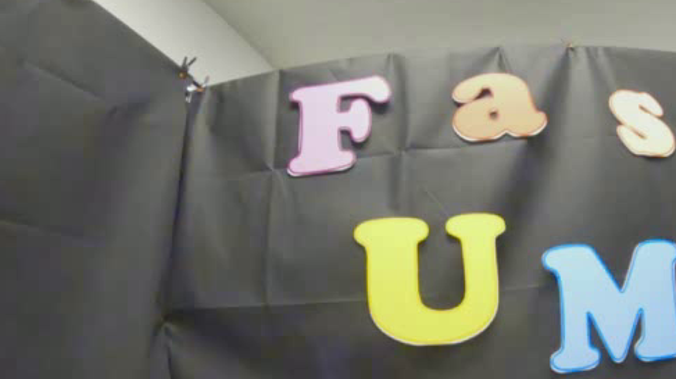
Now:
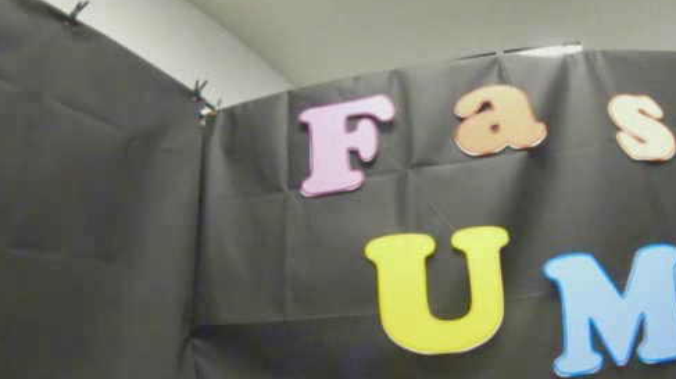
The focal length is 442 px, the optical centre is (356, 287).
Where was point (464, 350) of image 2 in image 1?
[456, 342]
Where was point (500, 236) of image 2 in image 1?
[496, 224]
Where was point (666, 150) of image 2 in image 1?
[666, 147]
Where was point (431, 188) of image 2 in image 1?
[425, 171]
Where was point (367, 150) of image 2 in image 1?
[359, 131]
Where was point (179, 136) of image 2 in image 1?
[163, 112]
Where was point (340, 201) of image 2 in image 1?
[329, 182]
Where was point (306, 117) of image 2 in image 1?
[297, 95]
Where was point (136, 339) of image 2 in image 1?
[106, 320]
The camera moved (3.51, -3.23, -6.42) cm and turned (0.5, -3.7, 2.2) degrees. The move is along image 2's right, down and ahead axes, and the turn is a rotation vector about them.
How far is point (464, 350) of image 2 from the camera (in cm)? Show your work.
In image 1: (456, 342)
Lens distortion: too large to triangulate
Estimated depth ≈ 101.2 cm
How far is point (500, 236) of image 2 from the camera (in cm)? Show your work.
In image 1: (496, 224)
Lens distortion: too large to triangulate
Estimated depth ≈ 103.4 cm
